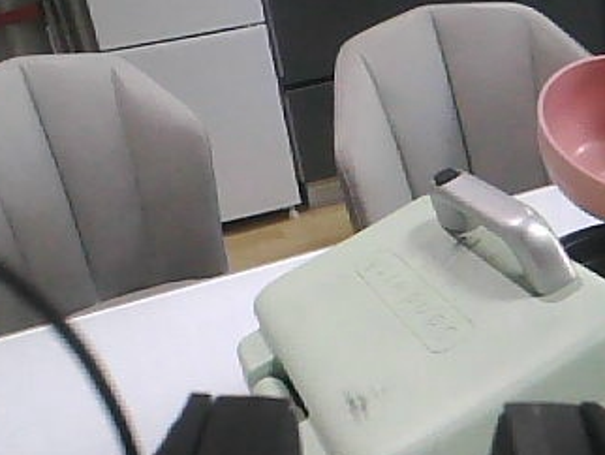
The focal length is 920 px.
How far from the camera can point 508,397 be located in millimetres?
414

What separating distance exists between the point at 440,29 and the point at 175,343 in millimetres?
864

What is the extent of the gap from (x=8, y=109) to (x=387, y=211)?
739 mm

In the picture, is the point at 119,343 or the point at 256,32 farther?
the point at 256,32

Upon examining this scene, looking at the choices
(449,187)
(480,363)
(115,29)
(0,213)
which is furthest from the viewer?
(115,29)

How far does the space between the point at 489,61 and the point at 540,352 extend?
111.5 centimetres

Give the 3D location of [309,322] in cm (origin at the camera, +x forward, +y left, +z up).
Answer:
(55.4, -0.4, -5.7)

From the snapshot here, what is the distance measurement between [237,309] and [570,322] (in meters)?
0.472

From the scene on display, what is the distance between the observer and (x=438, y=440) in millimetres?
411

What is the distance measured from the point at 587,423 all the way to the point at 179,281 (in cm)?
172.9

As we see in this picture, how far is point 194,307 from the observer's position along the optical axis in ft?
2.915

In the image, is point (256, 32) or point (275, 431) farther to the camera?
point (256, 32)

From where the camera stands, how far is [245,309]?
2.821 ft

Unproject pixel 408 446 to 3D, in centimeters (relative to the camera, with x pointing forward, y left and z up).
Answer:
(41.2, -4.8, -9.9)

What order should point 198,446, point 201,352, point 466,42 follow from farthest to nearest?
1. point 466,42
2. point 201,352
3. point 198,446

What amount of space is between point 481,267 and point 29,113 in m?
1.368

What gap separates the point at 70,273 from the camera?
5.747ft

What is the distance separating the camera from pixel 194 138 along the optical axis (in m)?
1.715

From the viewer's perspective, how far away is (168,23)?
3229 mm

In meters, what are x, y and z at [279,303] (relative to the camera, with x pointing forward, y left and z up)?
(0.591, 0.015, -0.049)

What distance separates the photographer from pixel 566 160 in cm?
53.7

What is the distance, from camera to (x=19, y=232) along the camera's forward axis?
5.534 ft

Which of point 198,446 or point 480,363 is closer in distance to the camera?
point 198,446
